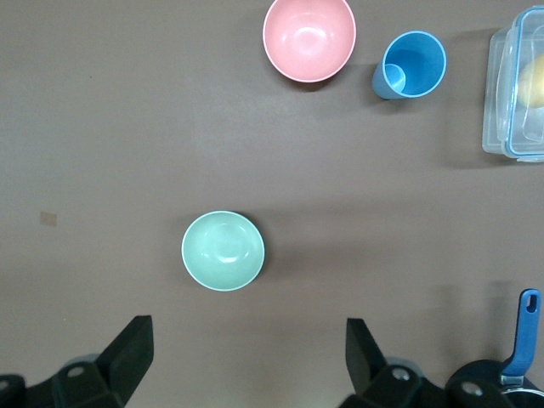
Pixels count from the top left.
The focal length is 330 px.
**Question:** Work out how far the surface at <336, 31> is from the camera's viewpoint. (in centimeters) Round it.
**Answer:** 49cm

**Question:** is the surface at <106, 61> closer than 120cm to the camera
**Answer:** yes

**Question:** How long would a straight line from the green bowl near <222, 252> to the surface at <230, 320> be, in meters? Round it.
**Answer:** 0.13m

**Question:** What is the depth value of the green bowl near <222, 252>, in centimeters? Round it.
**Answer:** 58cm

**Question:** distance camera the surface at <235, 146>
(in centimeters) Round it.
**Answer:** 55cm

